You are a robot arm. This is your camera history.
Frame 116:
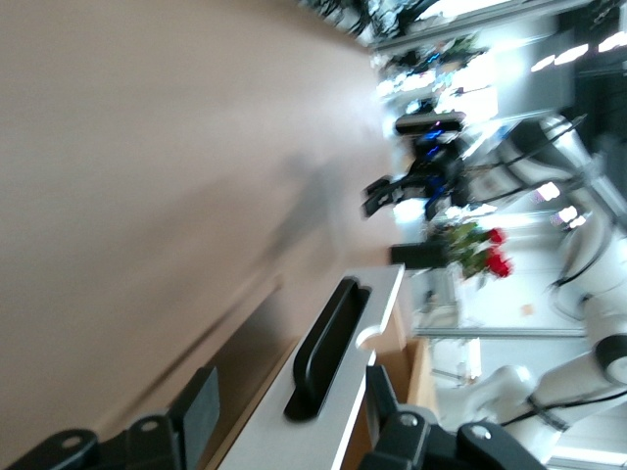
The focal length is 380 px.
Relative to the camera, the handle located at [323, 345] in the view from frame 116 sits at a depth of 12.8 in.
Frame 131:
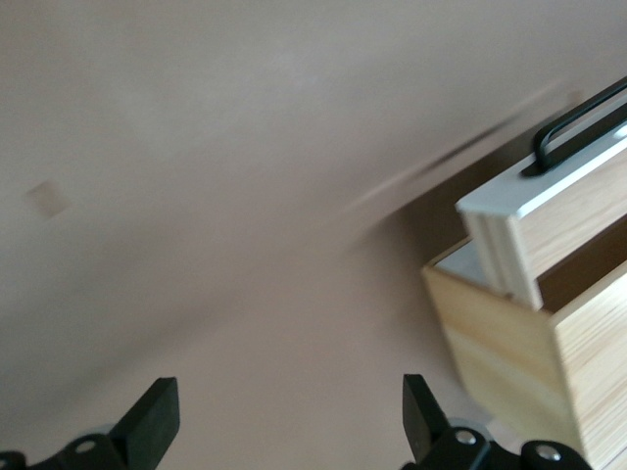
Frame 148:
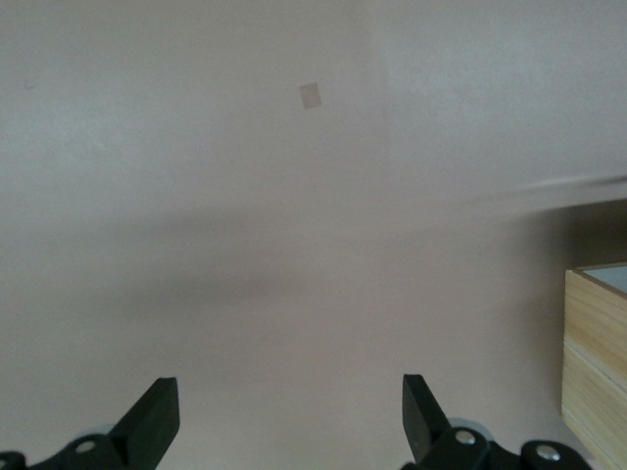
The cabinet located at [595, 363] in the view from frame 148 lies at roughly 19.8 in from the camera.
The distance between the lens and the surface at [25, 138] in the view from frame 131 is 13.7 in.
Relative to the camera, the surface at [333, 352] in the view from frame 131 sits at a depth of 20.0 in.
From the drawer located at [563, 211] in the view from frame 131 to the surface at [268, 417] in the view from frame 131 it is 16.6 in.
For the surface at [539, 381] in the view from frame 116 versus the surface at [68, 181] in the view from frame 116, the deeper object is the surface at [539, 381] in the view from frame 116.
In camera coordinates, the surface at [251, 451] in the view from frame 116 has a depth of 10.4 in.
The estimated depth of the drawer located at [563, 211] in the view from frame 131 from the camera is 14.8 in.
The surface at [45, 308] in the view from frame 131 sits 14.9 in from the camera.
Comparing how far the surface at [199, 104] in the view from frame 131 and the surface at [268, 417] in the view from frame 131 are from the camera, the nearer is the surface at [199, 104] in the view from frame 131.
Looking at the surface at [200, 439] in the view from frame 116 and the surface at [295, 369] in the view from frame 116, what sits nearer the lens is the surface at [200, 439] in the view from frame 116.
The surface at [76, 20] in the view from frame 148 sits 19.2 in from the camera.
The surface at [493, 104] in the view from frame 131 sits 20.3 in from the camera.
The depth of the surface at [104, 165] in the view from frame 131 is 14.7 in.
